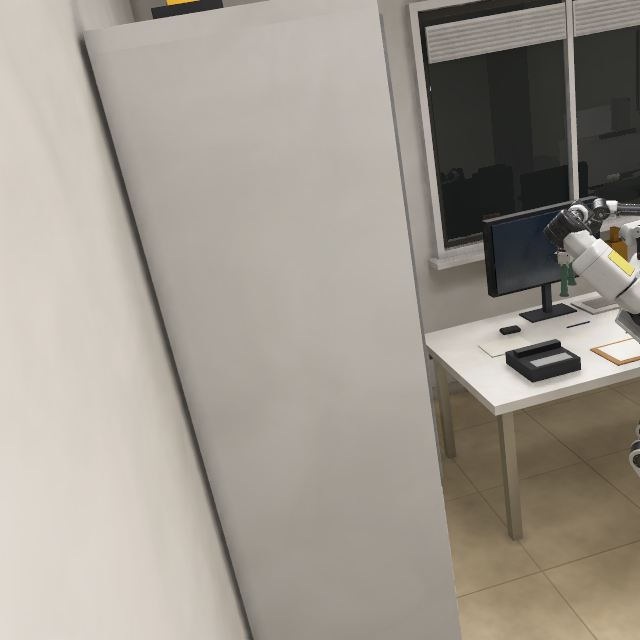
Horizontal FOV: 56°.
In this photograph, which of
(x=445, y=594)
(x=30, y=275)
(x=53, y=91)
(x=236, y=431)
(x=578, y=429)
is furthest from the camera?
(x=578, y=429)

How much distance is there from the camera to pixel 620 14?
3533 millimetres

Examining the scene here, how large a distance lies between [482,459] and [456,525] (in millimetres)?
567

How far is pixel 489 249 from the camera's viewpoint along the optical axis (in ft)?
10.006

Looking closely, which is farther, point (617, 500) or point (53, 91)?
point (617, 500)

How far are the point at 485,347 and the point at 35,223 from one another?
8.774 feet

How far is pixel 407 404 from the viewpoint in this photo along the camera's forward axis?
135.8cm

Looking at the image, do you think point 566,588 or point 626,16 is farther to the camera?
point 626,16

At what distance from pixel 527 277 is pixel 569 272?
63.7cm

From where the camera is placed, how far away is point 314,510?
1.391 metres

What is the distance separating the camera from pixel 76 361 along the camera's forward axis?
55.1 cm

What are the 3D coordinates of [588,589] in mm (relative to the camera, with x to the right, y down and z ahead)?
(1078, 1082, 2428)

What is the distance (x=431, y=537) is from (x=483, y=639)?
1.120m

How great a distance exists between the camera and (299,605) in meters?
1.462

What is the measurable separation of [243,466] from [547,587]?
177.0cm

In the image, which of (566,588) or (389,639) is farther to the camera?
(566,588)

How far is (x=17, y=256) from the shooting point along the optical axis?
1.507 feet

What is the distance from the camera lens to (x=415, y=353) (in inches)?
52.16

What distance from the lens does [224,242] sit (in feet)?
3.842

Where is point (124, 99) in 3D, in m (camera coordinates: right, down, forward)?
(-0.344, -0.388, 1.063)

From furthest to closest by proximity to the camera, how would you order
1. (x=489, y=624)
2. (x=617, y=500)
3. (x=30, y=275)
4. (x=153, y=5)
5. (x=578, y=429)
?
(x=578, y=429)
(x=153, y=5)
(x=617, y=500)
(x=489, y=624)
(x=30, y=275)

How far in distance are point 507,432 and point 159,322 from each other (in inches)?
71.60

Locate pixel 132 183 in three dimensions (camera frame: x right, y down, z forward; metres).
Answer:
(-0.343, -0.250, 1.106)
